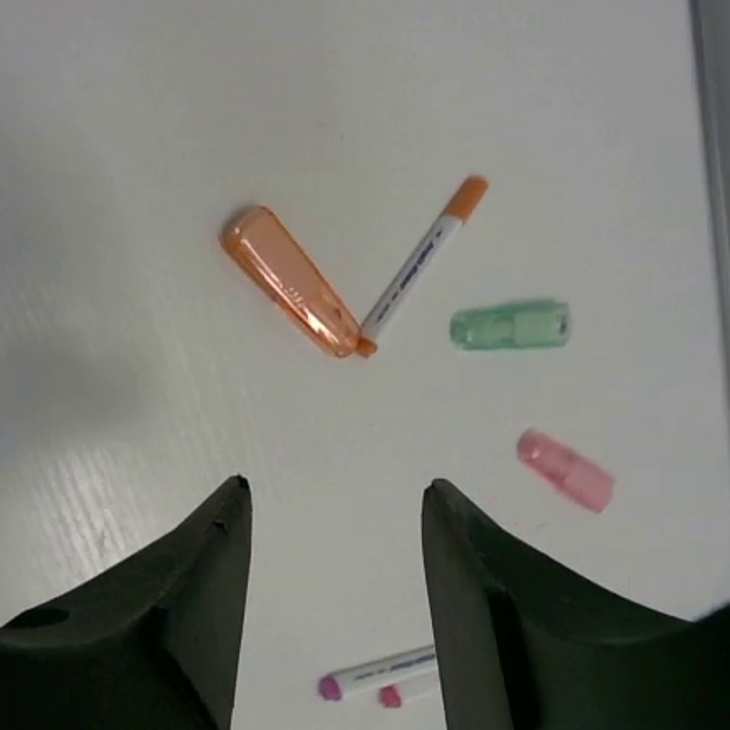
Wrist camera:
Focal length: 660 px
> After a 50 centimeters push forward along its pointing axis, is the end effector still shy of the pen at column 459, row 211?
no
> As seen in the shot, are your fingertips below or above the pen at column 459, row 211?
below
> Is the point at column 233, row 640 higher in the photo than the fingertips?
no
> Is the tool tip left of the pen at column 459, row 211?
yes
